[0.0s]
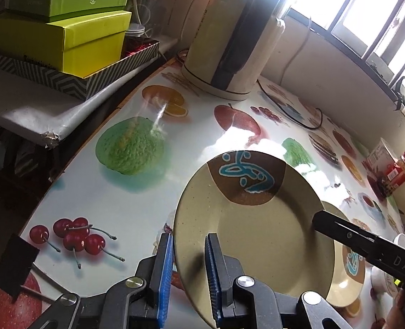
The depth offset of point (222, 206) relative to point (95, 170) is -5.2 cm.
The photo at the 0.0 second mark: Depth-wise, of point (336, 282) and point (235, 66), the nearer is point (336, 282).
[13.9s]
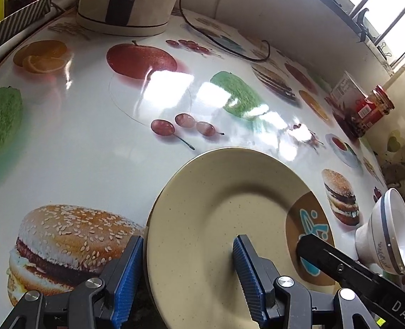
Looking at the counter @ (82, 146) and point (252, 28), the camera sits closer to the counter @ (82, 146).
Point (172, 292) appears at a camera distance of 8.7 cm.
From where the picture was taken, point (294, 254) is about 13.9 cm away.
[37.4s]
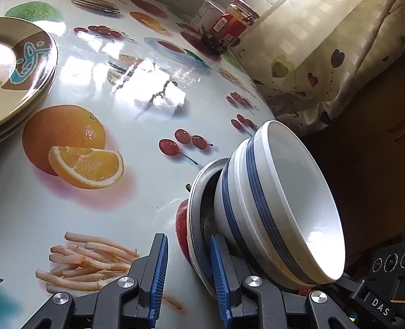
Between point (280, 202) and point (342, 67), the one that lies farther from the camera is point (342, 67).
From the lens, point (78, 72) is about 17.0 cm away.
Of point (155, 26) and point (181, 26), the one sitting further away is point (181, 26).
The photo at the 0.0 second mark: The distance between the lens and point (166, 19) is 50.3 cm.
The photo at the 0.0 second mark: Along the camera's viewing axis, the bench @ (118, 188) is 19.6 cm out.
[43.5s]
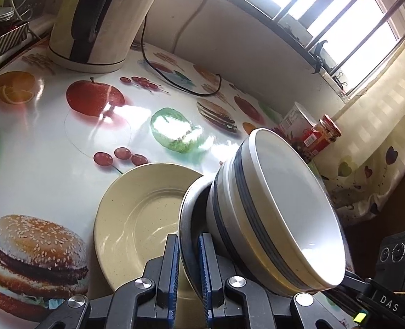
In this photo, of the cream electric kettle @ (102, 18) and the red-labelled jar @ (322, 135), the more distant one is the red-labelled jar.
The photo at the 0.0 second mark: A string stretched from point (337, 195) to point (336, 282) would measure 17.3 cm.
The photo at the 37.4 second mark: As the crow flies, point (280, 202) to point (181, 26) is 48.7 cm.
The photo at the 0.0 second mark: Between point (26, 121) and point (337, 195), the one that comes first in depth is point (26, 121).
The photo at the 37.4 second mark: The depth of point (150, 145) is 18.1 cm.
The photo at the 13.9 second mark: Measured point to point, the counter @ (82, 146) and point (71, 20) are 24.0 cm apart.
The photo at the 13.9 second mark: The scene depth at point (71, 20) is 22.4 cm.
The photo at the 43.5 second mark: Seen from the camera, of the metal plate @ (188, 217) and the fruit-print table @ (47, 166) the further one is the fruit-print table.
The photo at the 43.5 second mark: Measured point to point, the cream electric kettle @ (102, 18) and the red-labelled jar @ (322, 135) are 49.5 cm apart.
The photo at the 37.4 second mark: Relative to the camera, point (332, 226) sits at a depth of 14.8 cm.
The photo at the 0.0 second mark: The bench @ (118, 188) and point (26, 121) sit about 15.8 cm from each other.
